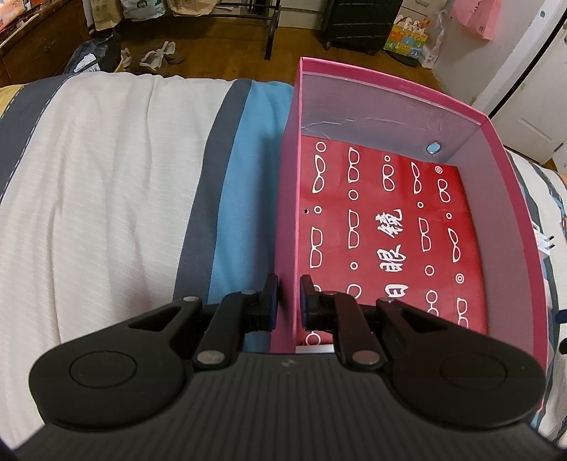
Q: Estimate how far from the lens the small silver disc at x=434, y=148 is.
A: Maybe 0.248m.
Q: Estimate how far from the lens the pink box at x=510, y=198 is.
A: Maybe 0.175m.
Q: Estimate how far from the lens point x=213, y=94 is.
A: Maybe 0.302m.
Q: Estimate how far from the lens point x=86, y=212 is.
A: Maybe 0.207m.
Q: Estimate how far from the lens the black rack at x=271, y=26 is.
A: Maybe 0.913m.
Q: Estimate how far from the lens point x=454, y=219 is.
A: Maybe 0.232m.
